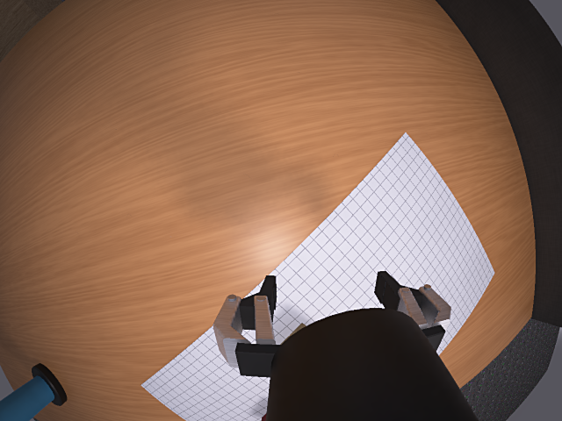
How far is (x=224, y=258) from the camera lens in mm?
209

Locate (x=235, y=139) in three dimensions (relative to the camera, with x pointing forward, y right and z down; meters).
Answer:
(0.217, -0.046, -0.071)

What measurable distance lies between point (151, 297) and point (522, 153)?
652mm

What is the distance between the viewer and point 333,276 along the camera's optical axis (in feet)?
0.699

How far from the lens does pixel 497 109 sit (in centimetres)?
25.2

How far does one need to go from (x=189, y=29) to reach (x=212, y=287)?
1.092ft

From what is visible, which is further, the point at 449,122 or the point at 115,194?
the point at 449,122

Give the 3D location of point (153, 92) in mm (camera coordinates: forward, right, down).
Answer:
(214, -153, -142)

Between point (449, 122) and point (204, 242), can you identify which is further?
point (449, 122)

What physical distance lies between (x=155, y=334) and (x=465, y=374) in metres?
0.477

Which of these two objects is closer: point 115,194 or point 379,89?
point 115,194

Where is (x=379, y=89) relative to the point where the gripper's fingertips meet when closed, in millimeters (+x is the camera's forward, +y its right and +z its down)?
(95, 92, -198)

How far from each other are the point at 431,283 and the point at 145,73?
0.444m

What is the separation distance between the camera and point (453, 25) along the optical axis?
26.3 cm

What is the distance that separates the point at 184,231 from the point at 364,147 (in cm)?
20.6

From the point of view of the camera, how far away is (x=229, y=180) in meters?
0.214

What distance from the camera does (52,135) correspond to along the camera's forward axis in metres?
0.201

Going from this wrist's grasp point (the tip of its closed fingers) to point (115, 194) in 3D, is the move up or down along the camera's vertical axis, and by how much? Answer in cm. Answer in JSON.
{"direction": "up", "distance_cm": 6.6}

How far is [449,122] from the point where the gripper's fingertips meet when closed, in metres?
0.286

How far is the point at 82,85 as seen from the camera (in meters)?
0.208

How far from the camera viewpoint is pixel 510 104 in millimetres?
240

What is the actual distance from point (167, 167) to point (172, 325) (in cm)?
16.9

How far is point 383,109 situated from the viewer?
230mm

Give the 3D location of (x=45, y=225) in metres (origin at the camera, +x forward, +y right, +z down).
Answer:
(0.193, -0.334, 0.022)

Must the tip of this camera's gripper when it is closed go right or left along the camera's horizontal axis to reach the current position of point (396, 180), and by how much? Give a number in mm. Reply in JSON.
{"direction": "right", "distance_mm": 97}
